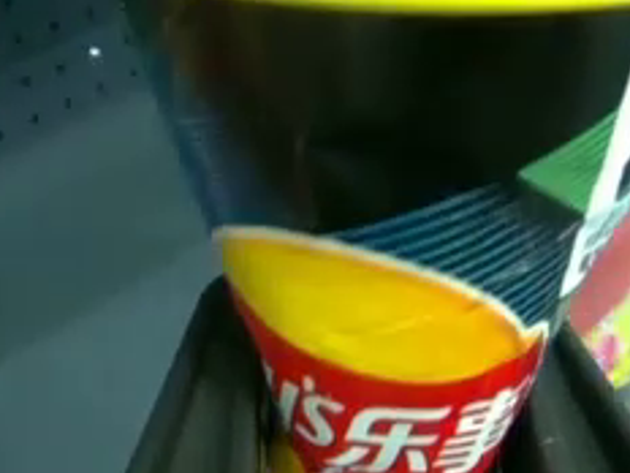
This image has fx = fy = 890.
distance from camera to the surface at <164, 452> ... 88 millimetres
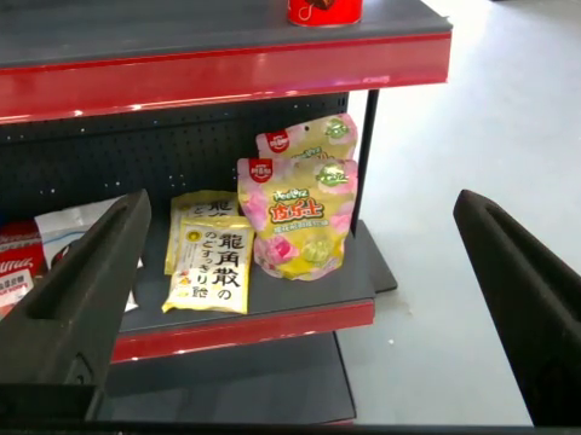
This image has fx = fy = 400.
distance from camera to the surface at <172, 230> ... 716 millimetres
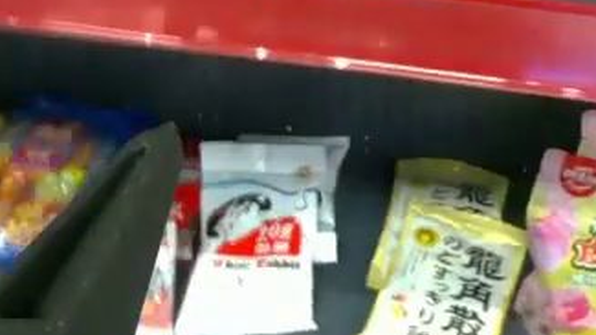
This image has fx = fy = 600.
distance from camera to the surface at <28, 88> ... 854 millimetres
